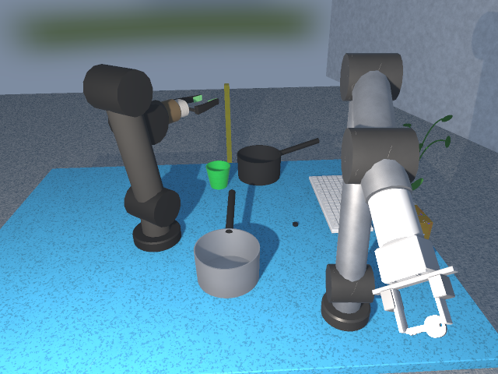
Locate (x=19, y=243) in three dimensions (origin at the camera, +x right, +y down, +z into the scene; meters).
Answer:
(-0.694, 0.171, 1.198)

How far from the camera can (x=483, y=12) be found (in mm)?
3514

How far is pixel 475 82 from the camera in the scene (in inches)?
146.48

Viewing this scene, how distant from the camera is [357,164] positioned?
0.560 metres

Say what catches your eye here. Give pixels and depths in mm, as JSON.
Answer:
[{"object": "pot", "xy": [227, 255], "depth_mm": 1128}, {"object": "key", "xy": [429, 327], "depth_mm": 469}]

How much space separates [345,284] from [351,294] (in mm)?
26

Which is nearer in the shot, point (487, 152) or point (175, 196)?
point (175, 196)

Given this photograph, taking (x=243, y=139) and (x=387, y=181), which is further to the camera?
(x=243, y=139)

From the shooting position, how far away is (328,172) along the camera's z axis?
5.195 feet

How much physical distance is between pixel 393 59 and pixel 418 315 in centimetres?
59.6

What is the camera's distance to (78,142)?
394.8cm

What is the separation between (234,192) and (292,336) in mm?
476

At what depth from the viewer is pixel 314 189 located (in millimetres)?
1439

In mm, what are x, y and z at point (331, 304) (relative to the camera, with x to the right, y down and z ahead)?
(193, 273, 922)

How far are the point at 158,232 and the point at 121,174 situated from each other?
0.537 meters

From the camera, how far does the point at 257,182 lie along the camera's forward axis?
1.489m

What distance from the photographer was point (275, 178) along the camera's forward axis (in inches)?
59.58

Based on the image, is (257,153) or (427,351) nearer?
(427,351)
